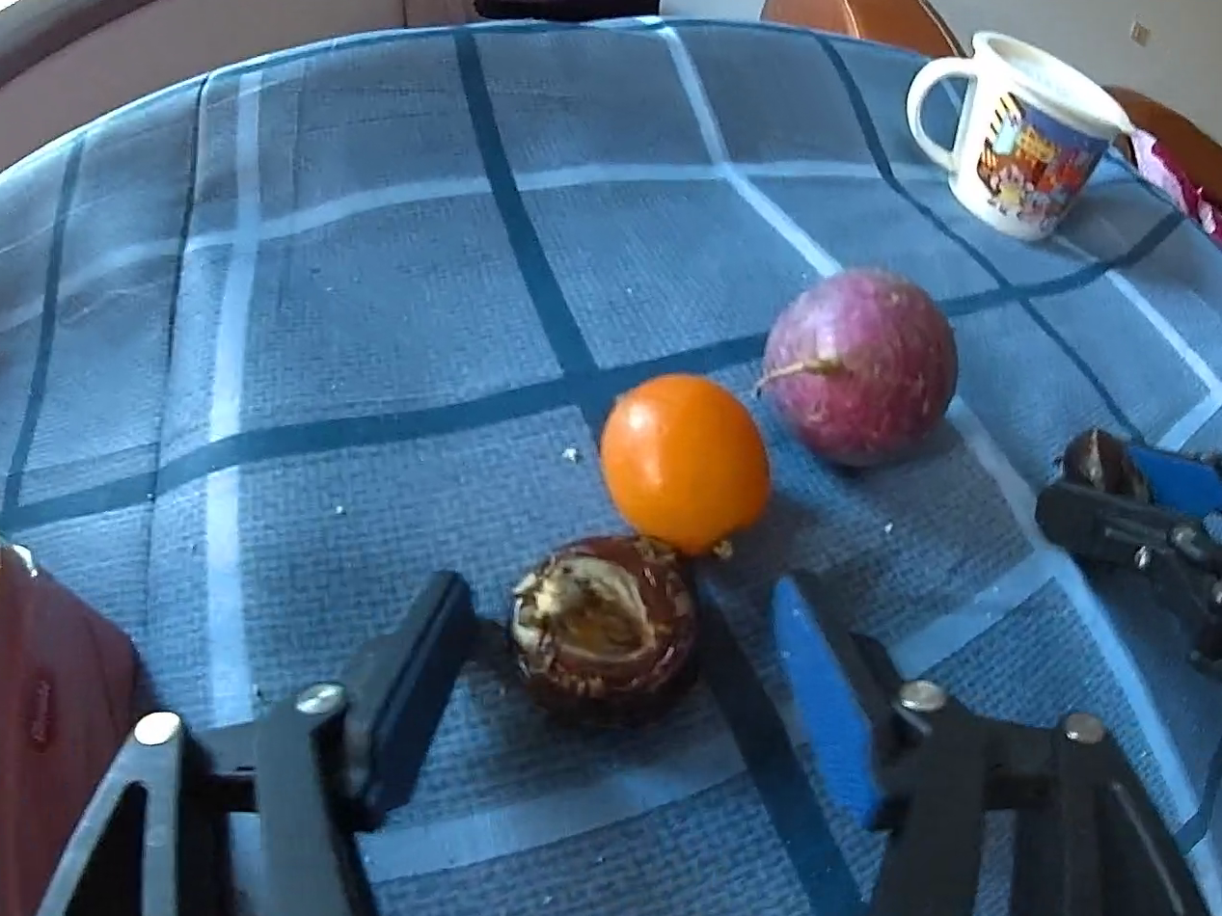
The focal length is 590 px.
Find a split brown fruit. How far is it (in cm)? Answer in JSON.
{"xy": [607, 644], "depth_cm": 9.9}
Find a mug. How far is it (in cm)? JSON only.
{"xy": [1021, 157], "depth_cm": 22.7}
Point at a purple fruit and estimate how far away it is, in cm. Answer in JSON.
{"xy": [862, 374], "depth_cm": 12.4}
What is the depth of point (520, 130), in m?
0.23
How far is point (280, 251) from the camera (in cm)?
18.0
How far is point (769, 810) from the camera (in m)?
0.10
